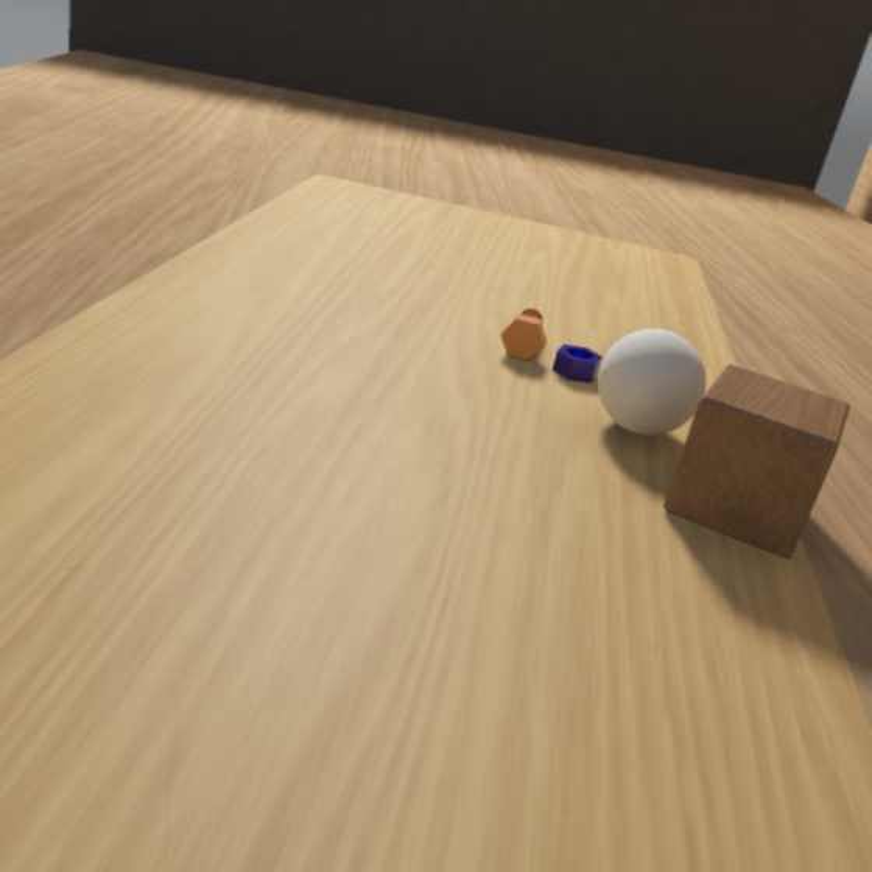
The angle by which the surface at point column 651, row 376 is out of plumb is 26°.
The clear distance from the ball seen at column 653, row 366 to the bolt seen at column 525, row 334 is 4.5 centimeters.
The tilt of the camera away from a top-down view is 64°.
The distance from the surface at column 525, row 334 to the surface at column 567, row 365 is 2.5 centimeters.
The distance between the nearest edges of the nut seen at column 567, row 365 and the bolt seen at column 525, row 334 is 0.6 centimeters.
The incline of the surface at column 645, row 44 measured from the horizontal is 90°.
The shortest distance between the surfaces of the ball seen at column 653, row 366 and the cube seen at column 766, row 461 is 1.1 centimeters.
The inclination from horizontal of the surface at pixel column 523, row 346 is 90°.
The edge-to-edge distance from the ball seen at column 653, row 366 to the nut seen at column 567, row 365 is 2.4 centimeters.
